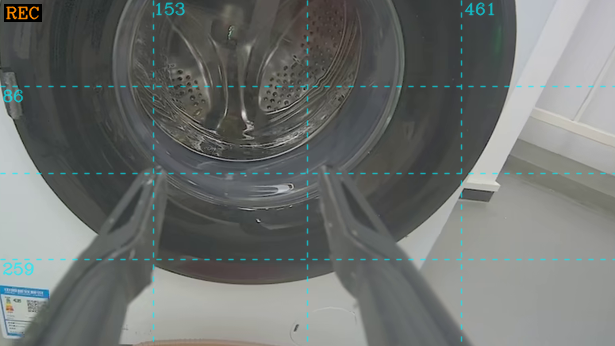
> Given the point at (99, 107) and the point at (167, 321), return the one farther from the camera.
point at (167, 321)
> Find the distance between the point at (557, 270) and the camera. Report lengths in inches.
46.4
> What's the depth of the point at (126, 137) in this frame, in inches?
16.4
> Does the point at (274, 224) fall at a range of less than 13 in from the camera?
no
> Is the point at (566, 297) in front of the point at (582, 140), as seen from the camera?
yes
